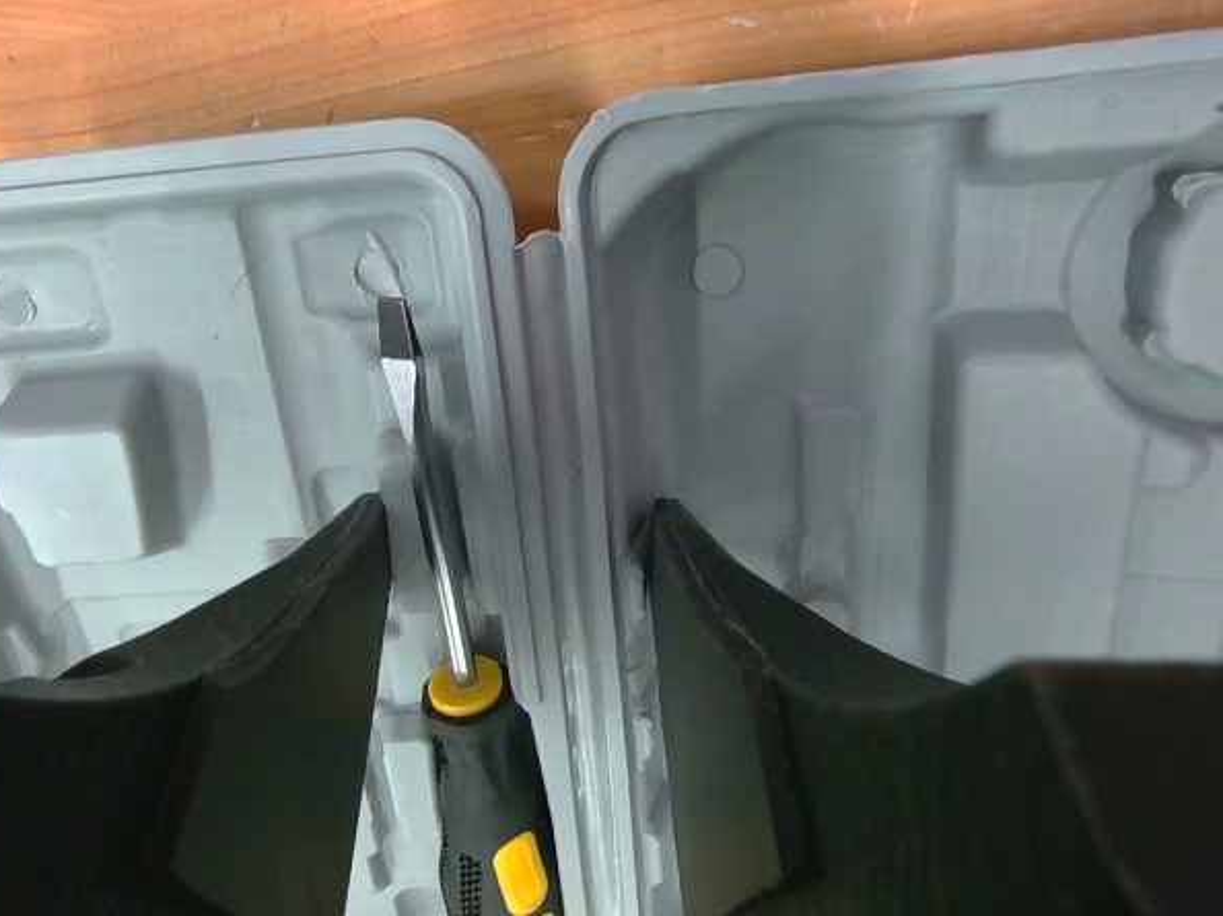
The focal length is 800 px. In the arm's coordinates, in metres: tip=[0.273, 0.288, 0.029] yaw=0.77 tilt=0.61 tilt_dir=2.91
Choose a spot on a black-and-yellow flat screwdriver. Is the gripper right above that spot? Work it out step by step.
Black-and-yellow flat screwdriver: at (488, 768)
Where the gripper would land: (523, 521)
Gap right in the picture ≈ -0.001 m
Gap up in the picture ≈ -0.045 m
Picture right, in the arm's axes = (cos(yaw), sin(yaw)) = (cos(0.77), sin(0.77)) = (0.718, 0.696)
Picture up, in the arm's axes = (-sin(yaw), cos(yaw)) = (-0.696, 0.718)
Move = gap right × picture right + gap up × picture up = -0.001 × (0.718, 0.696) + (-0.045) × (-0.696, 0.718) = (0.031, -0.033) m
New position = tip + move = (0.273, 0.288) + (0.031, -0.033) = (0.304, 0.255) m
Distance to move = √(0.031² + (-0.033)²) = 0.045 m
Lined up (within 0.02 m)? 0.045 ≥ 0.02, so no
